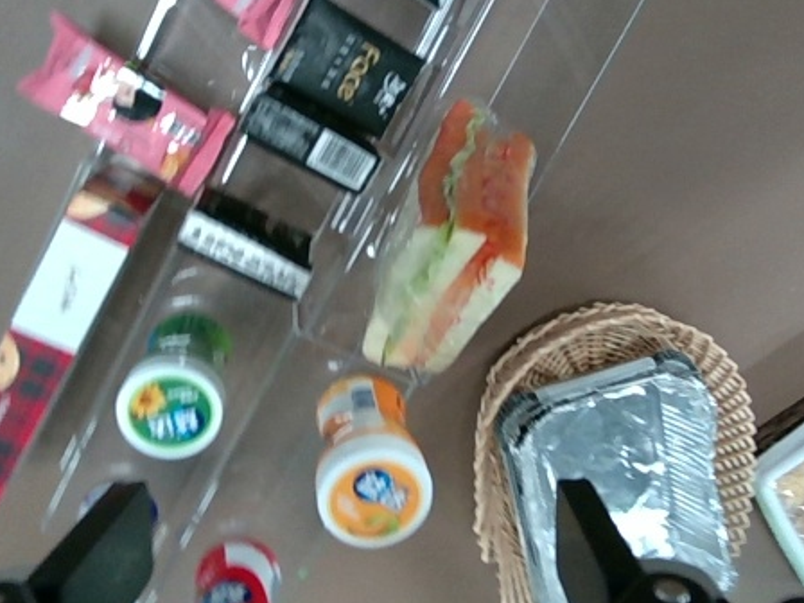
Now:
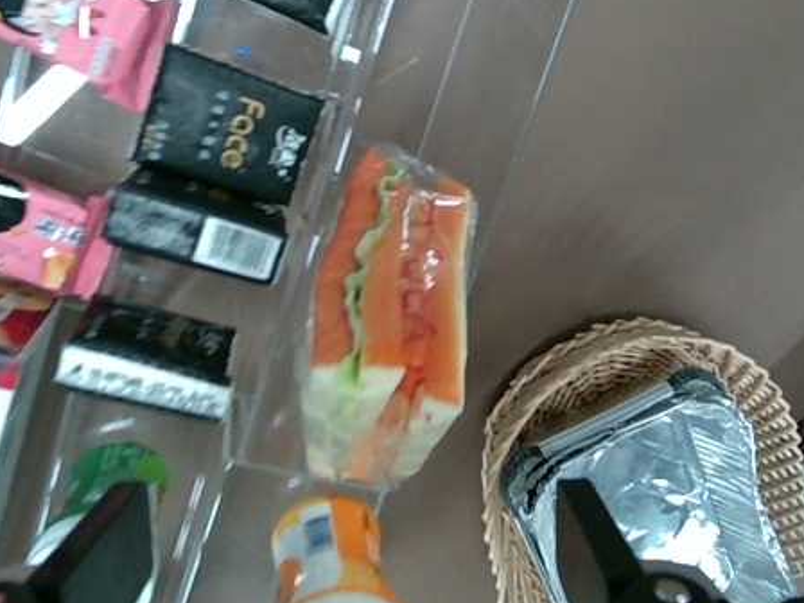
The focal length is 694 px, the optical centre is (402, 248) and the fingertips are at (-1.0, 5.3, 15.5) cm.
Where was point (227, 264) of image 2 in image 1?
[330, 171]
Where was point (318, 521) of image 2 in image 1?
[362, 392]
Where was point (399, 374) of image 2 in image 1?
[480, 241]
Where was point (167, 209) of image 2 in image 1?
[294, 118]
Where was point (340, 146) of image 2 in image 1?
[433, 97]
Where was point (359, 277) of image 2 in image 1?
[453, 179]
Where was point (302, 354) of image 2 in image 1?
[401, 227]
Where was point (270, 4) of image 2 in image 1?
out of view
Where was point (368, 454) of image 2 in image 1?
[423, 330]
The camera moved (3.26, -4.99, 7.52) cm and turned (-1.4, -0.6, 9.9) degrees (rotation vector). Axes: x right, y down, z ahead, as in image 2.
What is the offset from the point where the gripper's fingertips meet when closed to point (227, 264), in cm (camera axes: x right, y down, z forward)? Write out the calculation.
Same point in image 1: (330, 171)
Lens distortion: small
Without the rotation = (330, 171) rotated by (1.4, 0.6, -9.9) degrees = (323, 167)
Disparity in y = 167 - 264 = -97 px
Pixels from centre = 167 - 248 = -81 px
Depth = (focal length · move down - pixels from centre · move ahead) / disparity = (694 · (-4.99) - (-81) · 7.52) / (-97) = (-3463.06 - (-609.12)) / (-97) = -2853.94 / (-97) = 29.4 cm
Right of the camera = (x - centre x) · depth / focal length = (227 - 402) · 29.4 / 694 = -7.4 cm
Down from the camera = (y - centre y) · depth / focal length = (264 - 248) · 29.4 / 694 = 0.7 cm
Offset = (right, down, depth) - fingertips = (-7.4, 0.7, 29.4) - (-1.0, 5.3, 15.5) = (-6.4, -4.6, 13.9) cm
Between the fingers? no
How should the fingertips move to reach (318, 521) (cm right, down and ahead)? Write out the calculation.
Same point in image 1: (362, 392)
Lens distortion: small
Without the rotation = (362, 392) rotated by (1.4, 0.6, -9.9) degrees = (393, 379)
Disparity in y = 379 - 521 = -142 px
Pixels from centre = 379 - 248 = 131 px
Depth = (focal length · move down - pixels from centre · move ahead) / disparity = (694 · (-4.99) - 131 · 7.52) / (-142) = (-3463.06 - 985.12) / (-142) = -4448.18 / (-142) = 31.3 cm
Right of the camera = (x - centre x) · depth / focal length = (318 - 402) · 31.3 / 694 = -3.8 cm
Down from the camera = (y - centre y) · depth / focal length = (521 - 248) · 31.3 / 694 = 12.3 cm
Offset = (right, down, depth) - fingertips = (-3.8, 12.3, 31.3) - (-1.0, 5.3, 15.5) = (-2.8, 7.0, 15.8) cm
Between the fingers? no
